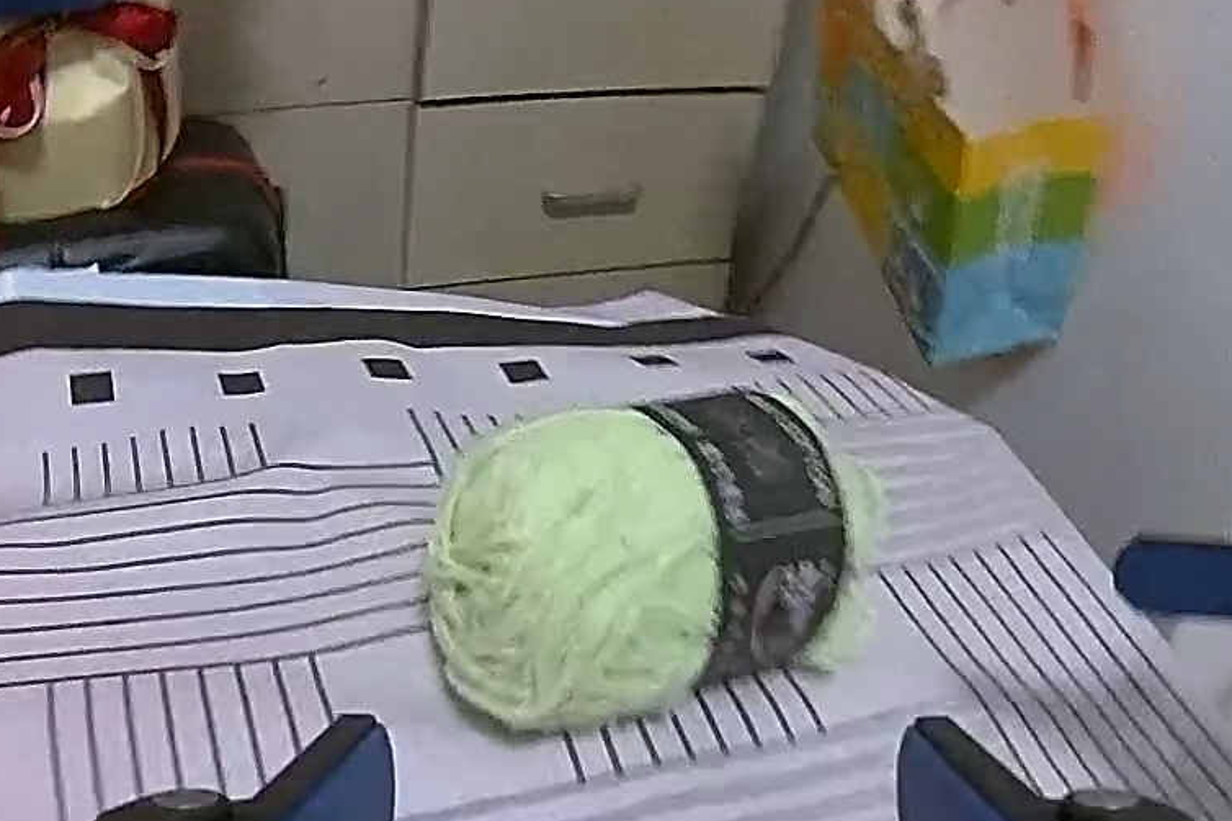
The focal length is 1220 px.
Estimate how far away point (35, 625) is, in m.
0.31
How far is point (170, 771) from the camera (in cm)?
27.8
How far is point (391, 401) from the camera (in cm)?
42.1
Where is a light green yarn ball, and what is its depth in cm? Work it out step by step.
Pixel: (579, 542)
Opposite edges: (555, 415), (589, 723)
Size in pixels = √((589 - 555)² + (723 - 415)²) = 310 px
Real size ≈ 7.4 cm
Depth = focal length · real size / size in pixels = 1220 · 7.4 / 310 = 29.1 cm
